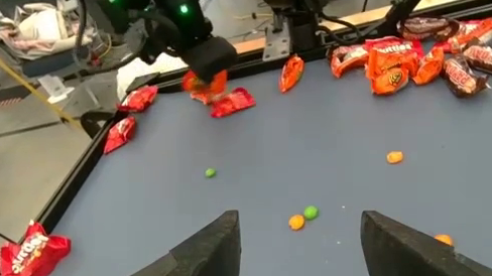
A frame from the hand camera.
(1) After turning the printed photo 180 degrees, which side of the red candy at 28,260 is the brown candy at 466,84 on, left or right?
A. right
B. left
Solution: B.
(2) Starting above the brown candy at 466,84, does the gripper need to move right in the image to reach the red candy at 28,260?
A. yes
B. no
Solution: B.
